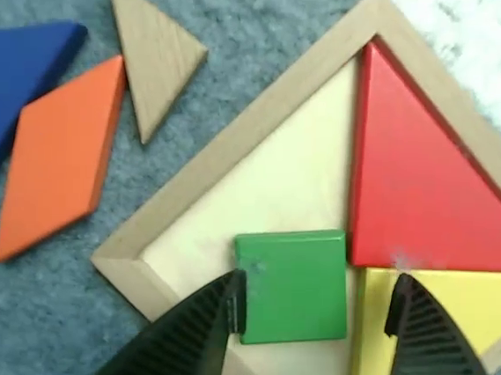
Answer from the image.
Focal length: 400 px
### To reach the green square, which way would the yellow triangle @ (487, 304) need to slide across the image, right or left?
left

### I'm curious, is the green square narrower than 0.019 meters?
no

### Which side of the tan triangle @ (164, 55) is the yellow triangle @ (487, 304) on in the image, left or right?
right

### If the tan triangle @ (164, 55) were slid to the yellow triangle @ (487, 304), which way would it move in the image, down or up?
down

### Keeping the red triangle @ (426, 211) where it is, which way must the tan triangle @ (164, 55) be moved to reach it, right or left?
right

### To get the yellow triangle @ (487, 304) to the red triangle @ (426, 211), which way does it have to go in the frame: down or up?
up

